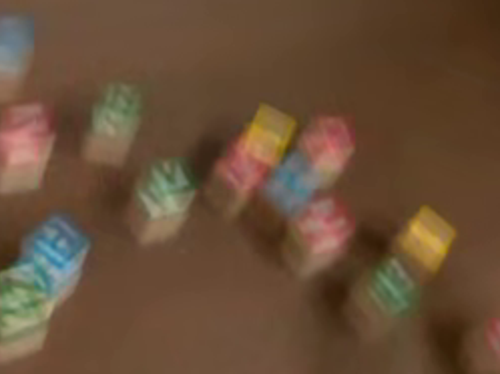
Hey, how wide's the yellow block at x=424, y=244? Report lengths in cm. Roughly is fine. ~4 centimetres.
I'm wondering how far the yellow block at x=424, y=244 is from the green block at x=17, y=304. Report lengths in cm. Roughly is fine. ~30 centimetres.
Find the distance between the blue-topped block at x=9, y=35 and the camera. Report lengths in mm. ~493 millimetres.
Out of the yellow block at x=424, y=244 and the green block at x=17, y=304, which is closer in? The green block.
